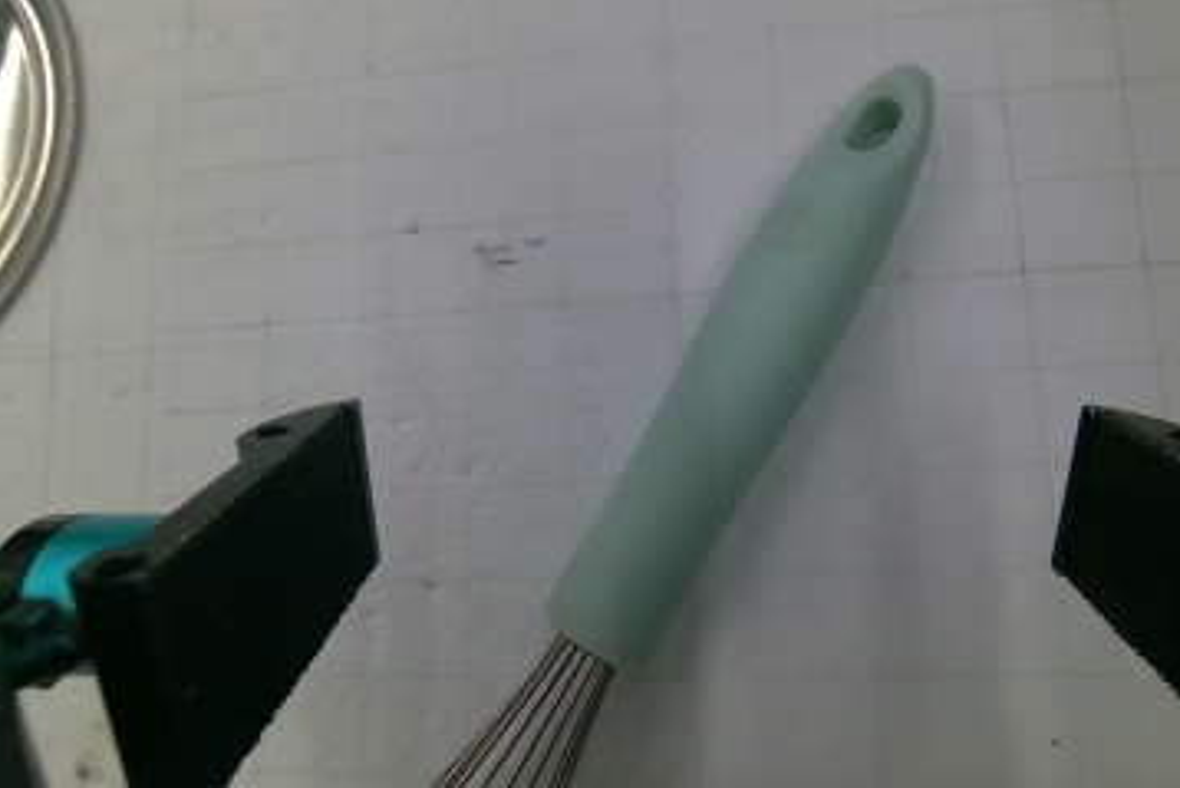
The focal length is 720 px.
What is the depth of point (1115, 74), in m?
0.149
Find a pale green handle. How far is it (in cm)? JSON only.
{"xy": [753, 384], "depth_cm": 12.8}
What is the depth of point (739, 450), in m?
0.128
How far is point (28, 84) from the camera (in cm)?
17.6
